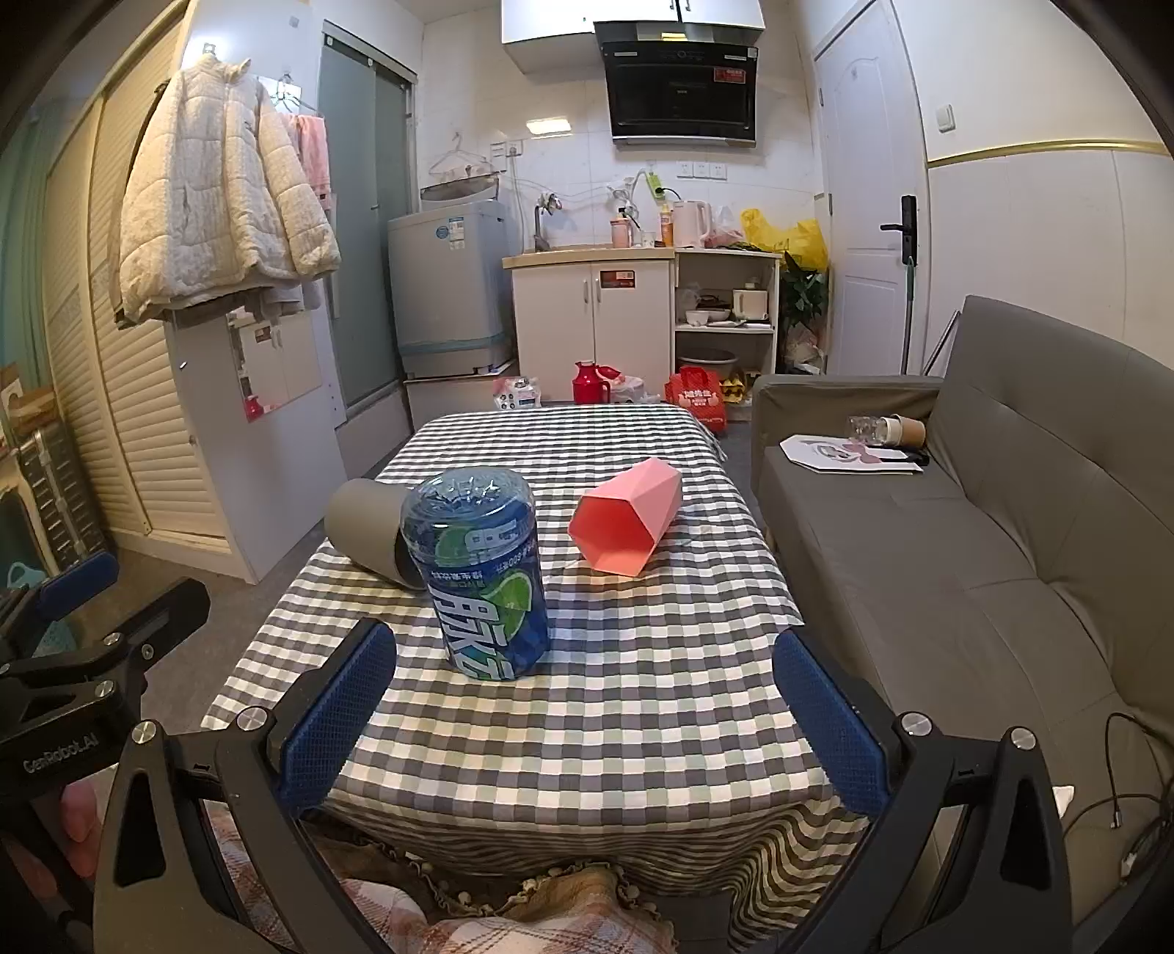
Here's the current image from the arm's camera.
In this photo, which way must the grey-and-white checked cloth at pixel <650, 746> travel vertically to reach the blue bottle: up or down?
up

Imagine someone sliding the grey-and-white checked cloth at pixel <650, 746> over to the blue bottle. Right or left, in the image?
left

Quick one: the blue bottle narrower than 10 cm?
yes

